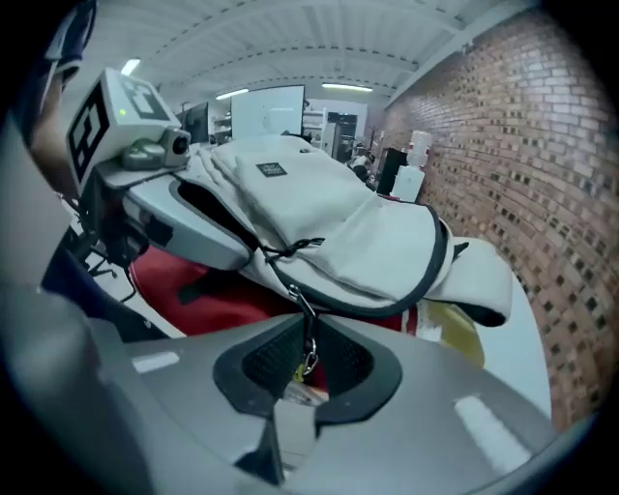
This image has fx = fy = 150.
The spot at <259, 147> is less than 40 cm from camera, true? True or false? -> True.
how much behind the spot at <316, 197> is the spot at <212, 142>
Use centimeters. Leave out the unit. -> 240.8
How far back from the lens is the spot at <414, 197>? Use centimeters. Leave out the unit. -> 152.6
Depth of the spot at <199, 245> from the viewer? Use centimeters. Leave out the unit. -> 8.1
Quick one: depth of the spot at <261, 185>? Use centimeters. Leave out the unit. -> 18.1
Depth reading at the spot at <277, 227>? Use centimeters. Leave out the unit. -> 16.0
